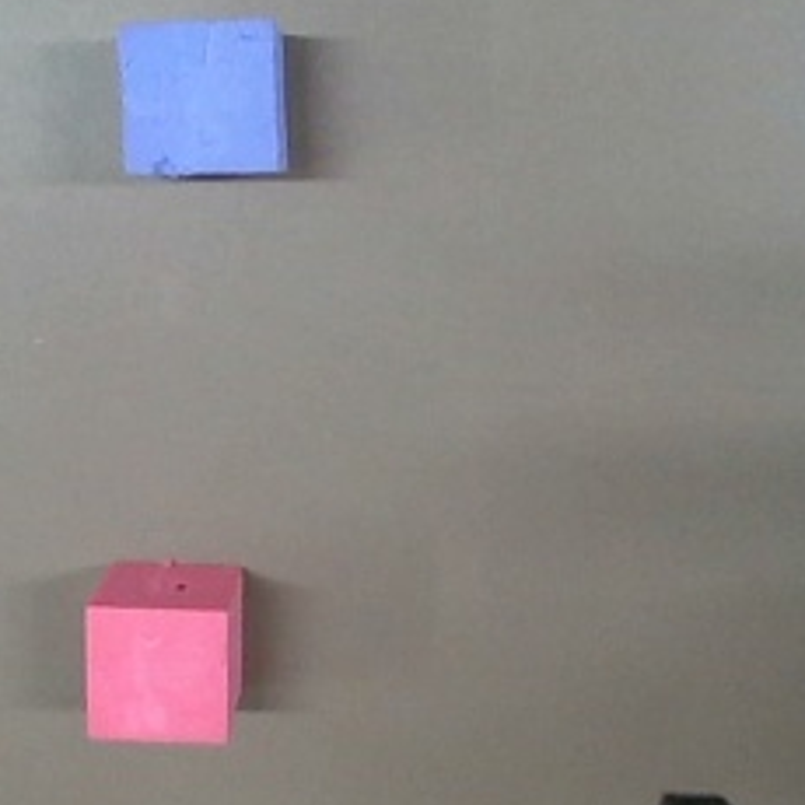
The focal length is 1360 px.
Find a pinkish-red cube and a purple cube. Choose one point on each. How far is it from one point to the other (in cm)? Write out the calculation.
Pinkish-red cube: pixel (162, 652), depth ≈ 56.6 cm
Purple cube: pixel (208, 99), depth ≈ 53.0 cm
Gap across the image ≈ 22.5 cm
Depth gap = 56.6 − 53.0 = 3.6 cm
Total distance = √(gap across the image² + depth gap²) = √(22.5² + 3.6²) = 22.8 cm
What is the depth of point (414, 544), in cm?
61.6
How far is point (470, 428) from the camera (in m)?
0.607
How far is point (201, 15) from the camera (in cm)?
58.2
